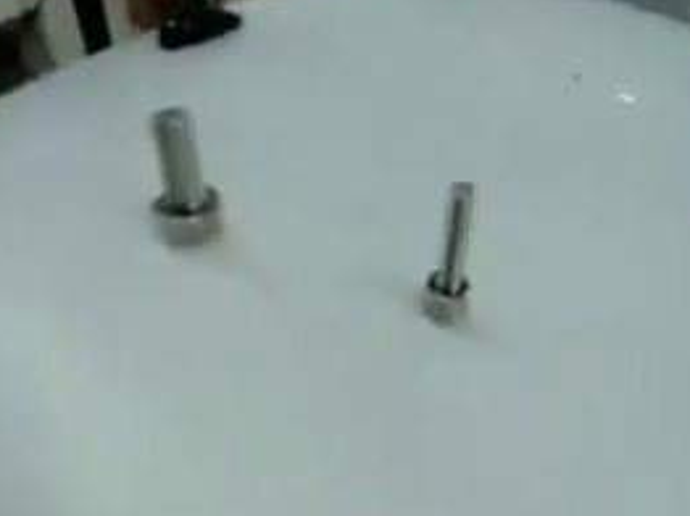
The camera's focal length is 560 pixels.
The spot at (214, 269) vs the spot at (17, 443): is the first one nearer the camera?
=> No.
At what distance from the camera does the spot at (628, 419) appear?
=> Approx. 196 mm.
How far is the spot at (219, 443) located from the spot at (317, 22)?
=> Approx. 572 mm.
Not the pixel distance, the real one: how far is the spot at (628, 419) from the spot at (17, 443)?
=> Approx. 241 mm.
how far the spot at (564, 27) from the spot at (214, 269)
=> Approx. 645 mm.
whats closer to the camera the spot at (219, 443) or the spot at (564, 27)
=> The spot at (219, 443).
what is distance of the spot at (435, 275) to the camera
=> Approx. 234 mm.
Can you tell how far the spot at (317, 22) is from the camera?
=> Approx. 637 mm.
